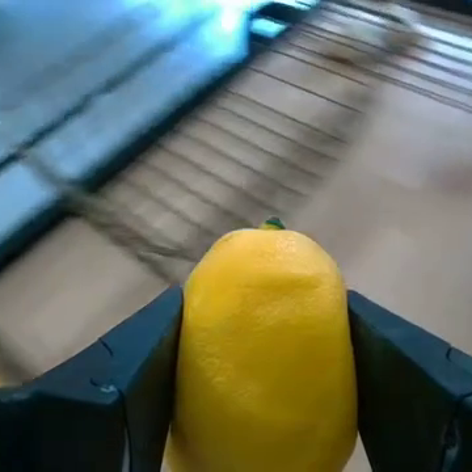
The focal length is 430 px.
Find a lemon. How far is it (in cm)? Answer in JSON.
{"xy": [265, 414], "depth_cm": 8.0}
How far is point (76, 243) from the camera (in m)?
0.40
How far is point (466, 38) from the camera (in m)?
0.52
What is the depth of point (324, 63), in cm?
51.7
